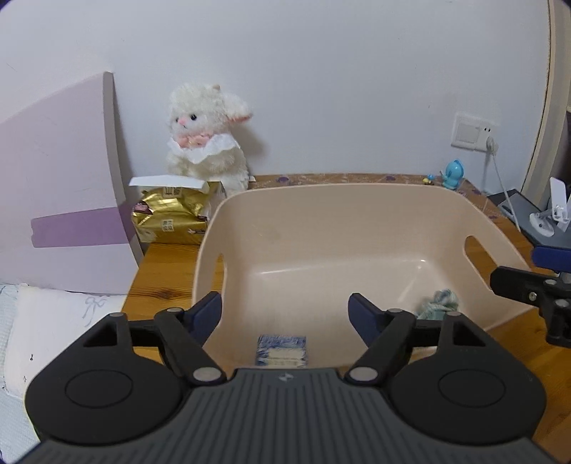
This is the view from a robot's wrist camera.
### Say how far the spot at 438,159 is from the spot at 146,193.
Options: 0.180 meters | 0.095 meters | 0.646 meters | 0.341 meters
0.646 meters

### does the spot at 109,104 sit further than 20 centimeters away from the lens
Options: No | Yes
Yes

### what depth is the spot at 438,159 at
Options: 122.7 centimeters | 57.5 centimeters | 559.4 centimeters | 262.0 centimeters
57.5 centimeters

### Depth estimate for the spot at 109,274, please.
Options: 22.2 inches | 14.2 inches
22.2 inches

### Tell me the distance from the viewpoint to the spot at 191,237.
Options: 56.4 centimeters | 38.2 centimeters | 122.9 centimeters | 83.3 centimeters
38.2 centimeters

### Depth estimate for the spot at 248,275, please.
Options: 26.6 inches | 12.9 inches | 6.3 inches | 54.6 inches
12.9 inches

